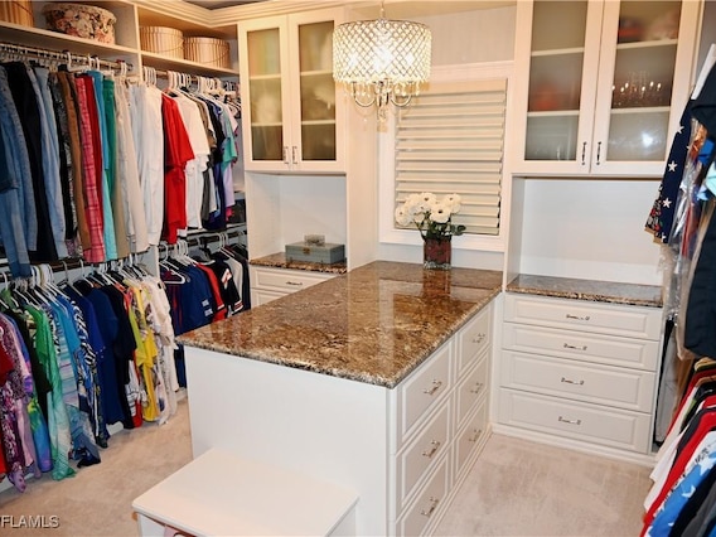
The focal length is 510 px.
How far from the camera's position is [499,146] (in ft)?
9.98

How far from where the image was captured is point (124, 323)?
2843 mm

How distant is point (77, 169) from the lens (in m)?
2.57

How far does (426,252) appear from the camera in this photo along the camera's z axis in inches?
127

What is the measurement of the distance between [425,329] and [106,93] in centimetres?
206

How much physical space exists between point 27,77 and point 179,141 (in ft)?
2.71

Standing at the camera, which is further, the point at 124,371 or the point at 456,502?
the point at 124,371

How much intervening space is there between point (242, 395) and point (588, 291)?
73.3 inches

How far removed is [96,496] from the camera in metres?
2.48

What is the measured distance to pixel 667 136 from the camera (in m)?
2.41

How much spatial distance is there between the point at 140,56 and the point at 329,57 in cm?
107

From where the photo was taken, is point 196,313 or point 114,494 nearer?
point 114,494

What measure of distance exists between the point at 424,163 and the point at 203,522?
7.85 feet

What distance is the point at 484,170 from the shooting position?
312 cm

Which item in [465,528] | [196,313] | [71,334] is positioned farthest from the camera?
[196,313]

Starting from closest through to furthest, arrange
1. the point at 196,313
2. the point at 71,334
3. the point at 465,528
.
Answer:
the point at 465,528
the point at 71,334
the point at 196,313

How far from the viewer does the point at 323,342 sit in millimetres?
1953

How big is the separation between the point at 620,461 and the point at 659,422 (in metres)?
0.29

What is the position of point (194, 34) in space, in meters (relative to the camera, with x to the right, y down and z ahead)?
(-1.16, -1.66, 3.68)

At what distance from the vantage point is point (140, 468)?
2695 millimetres

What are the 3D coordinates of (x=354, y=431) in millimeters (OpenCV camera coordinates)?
(-10, 562, 1762)

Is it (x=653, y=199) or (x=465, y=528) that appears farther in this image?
(x=653, y=199)

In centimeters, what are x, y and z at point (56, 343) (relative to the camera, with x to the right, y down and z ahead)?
(-149, 37, 258)
